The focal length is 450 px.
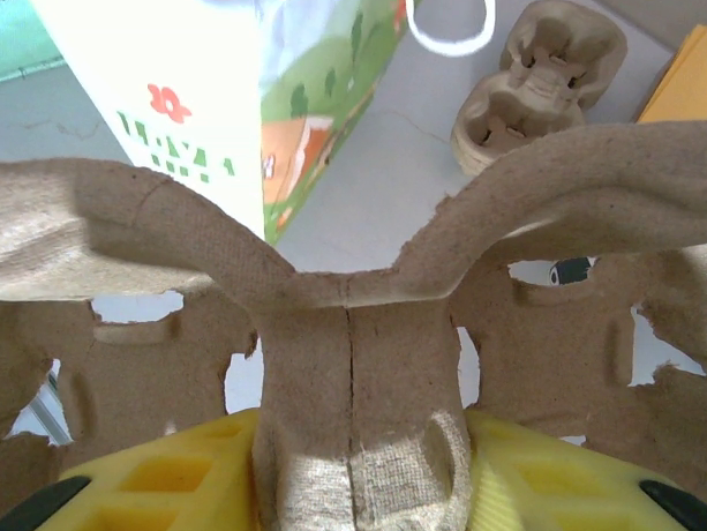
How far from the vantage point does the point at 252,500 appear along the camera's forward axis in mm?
73

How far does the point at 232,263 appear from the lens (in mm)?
67

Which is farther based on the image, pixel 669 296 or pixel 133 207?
pixel 669 296

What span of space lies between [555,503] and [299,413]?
0.121 ft

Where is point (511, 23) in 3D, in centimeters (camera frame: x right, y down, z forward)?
(18.6, -28.4, 52.8)

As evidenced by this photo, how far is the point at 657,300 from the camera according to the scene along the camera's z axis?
0.329 feet

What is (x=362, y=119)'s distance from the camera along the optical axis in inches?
18.85

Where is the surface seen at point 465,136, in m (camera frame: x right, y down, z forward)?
(0.098, -0.112, 0.394)

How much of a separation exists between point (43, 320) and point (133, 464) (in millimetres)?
47

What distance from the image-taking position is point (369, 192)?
0.451 m

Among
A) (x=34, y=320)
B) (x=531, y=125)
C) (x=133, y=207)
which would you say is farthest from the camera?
(x=531, y=125)

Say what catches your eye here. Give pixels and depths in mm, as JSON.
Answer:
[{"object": "brown moulded-cardboard cup carrier", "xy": [336, 286], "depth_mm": 68}]

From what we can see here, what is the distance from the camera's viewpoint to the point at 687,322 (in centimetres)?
9.8

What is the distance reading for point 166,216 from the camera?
6.5cm

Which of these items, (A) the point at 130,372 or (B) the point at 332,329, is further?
(A) the point at 130,372

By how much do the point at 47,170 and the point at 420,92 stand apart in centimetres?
47.7

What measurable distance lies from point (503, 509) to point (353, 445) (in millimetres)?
22

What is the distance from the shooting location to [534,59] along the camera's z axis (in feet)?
1.544
